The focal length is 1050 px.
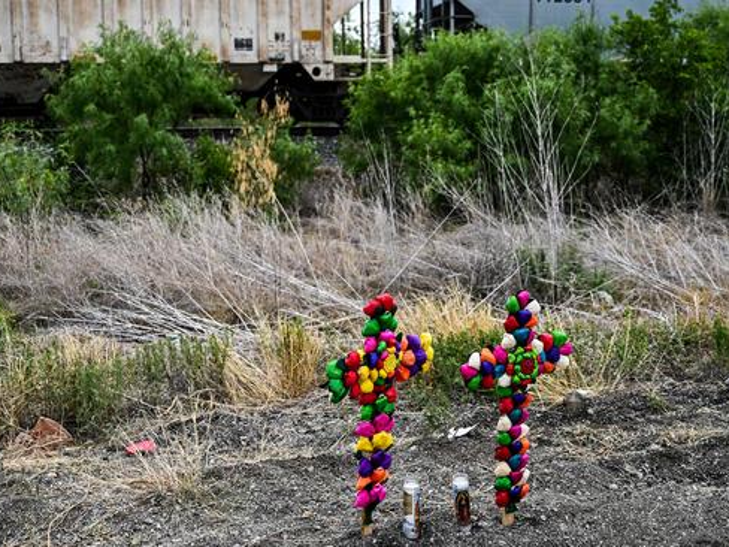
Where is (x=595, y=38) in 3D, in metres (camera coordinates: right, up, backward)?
(2.22, 2.26, -10.05)

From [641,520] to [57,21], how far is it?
15.1 m

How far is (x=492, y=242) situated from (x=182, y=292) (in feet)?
6.89

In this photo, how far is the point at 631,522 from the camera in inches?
133

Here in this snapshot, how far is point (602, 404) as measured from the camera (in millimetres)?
4618

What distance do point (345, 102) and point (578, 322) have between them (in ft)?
19.7

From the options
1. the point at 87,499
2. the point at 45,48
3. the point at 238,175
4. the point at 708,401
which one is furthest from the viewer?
the point at 45,48

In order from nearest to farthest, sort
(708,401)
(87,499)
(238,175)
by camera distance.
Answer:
1. (87,499)
2. (708,401)
3. (238,175)

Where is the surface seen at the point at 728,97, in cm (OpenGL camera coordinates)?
(327, 158, -938)

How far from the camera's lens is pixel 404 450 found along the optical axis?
4.17 meters

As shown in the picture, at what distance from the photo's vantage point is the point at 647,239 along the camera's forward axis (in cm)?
744

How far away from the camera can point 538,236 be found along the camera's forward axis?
22.2 ft

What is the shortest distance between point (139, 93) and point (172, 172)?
76 cm

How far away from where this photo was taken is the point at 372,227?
7.69 meters

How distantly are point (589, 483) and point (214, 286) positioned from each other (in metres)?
3.12

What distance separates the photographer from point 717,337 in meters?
5.03

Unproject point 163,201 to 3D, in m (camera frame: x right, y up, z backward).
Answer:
(-1.74, 0.63, -9.15)

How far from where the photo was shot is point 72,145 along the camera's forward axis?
9606 millimetres

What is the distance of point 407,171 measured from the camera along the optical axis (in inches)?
377

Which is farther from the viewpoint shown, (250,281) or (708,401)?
(250,281)

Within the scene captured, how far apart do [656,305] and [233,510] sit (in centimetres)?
355

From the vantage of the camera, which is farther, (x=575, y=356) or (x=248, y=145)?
(x=248, y=145)

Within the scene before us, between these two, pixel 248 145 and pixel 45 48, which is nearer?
pixel 248 145
